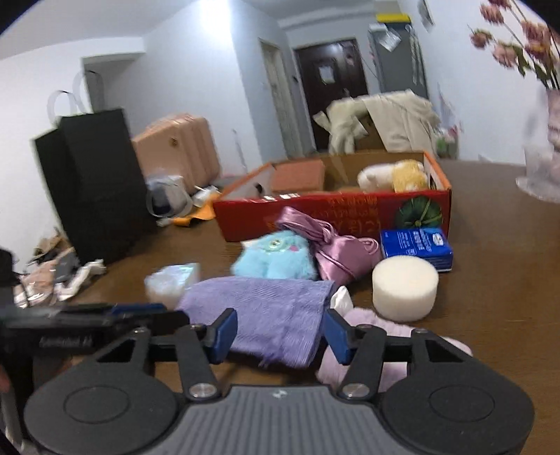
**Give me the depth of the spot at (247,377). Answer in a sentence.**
The camera sees the spot at (247,377) at a depth of 18.7 centimeters.

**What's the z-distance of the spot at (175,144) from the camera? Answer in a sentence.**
The distance from the camera to the spot at (175,144) is 63.3 centimeters.

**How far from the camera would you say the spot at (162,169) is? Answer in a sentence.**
The distance from the camera to the spot at (162,169) is 62.4 centimeters.

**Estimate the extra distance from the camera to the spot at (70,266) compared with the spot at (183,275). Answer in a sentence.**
In this image, the spot at (70,266) is behind the spot at (183,275) by roughly 16.4 centimeters.

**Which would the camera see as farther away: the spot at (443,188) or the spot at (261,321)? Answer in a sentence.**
Of the spot at (443,188) and the spot at (261,321), the more remote from the camera is the spot at (443,188).

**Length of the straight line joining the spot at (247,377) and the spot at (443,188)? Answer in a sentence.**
Between the spot at (247,377) and the spot at (443,188), the distance is 28.8 centimeters.

